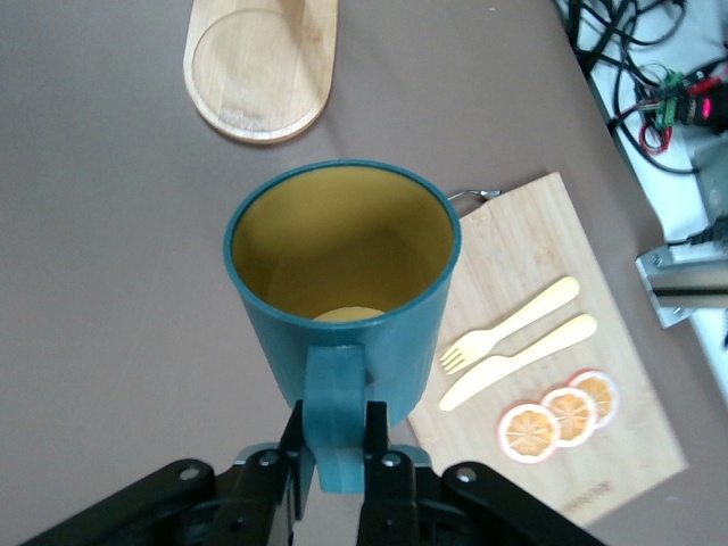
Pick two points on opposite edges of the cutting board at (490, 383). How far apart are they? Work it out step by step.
True size ≈ 23.9 cm
Edge pixels: (410, 419), (624, 324)
Apparent size = sqrt((624 - 410)^2 + (419 - 324)^2) = 234 px
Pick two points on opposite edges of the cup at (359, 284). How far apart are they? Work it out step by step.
True size ≈ 11.5 cm
Edge pixels: (308, 165), (413, 407)
Apparent size = sqrt((413 - 308)^2 + (407 - 165)^2) = 264 px
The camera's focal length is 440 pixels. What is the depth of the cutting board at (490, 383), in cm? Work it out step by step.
Distance = focal length * true size / apparent size = 440 * 23.9 / 234 = 44.9 cm
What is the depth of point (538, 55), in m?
0.466
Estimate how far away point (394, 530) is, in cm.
8.6
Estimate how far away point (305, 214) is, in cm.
19.4
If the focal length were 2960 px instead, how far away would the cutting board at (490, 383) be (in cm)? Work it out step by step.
Distance = focal length * true size / apparent size = 2960 * 23.9 / 234 = 302.3 cm
